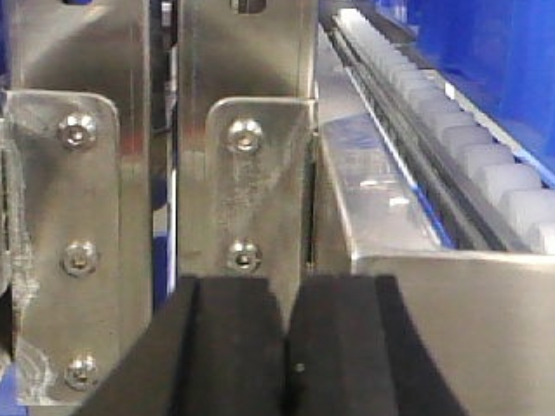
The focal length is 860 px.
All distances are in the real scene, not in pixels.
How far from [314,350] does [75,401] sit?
263mm

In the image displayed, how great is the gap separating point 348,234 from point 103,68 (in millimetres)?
101

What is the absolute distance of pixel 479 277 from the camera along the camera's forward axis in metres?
0.19

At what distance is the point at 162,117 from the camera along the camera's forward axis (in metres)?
0.29

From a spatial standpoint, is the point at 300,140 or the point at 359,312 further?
the point at 300,140

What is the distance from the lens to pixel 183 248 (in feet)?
0.95

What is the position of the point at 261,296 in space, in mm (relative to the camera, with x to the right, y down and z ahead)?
(-2, 11, 111)

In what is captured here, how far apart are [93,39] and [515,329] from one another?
0.15 meters

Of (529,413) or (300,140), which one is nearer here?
(529,413)

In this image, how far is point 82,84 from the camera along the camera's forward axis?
0.906 feet

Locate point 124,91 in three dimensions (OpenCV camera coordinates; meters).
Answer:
(-0.050, -0.038, 0.277)

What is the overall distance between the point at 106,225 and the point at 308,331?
21.0 centimetres

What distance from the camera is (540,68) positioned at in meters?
0.33

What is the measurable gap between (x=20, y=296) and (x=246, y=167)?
10.0 centimetres

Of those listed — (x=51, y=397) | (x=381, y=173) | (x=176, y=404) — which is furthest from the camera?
(x=51, y=397)

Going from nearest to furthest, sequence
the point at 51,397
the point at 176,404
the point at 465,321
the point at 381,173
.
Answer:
1. the point at 176,404
2. the point at 465,321
3. the point at 381,173
4. the point at 51,397

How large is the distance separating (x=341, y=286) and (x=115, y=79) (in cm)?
18.4

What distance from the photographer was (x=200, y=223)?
11.16 inches

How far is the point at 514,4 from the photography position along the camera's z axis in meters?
0.37

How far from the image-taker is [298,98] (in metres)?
0.28

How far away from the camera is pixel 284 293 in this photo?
0.31 m

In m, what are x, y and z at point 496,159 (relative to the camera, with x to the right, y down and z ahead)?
(0.114, -0.025, 0.450)

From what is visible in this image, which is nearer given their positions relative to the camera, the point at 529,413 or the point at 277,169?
the point at 529,413
